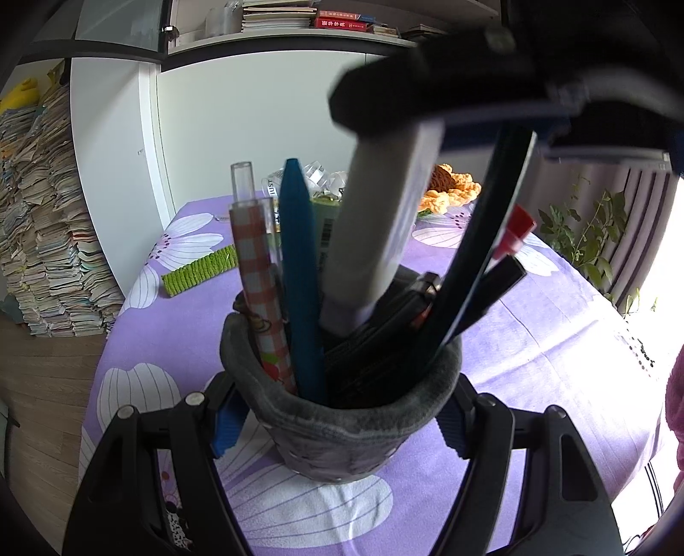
Q1. What is the depth value of the grey pen holder seen at (342, 427), in centimeters?
A1. The depth is 5.4 centimeters.

Q2. Distance of point (132, 289) relative to point (249, 345), in centimeters?
A2. About 25.2 centimeters, straight-line.

Q3. Which one is closer up, point (132, 289) or point (249, 345)?
A3. Point (249, 345), by the look of it.

Q4. Which is closer to the camera if you compare point (563, 295) and point (373, 459)?
A4. Going with point (373, 459).

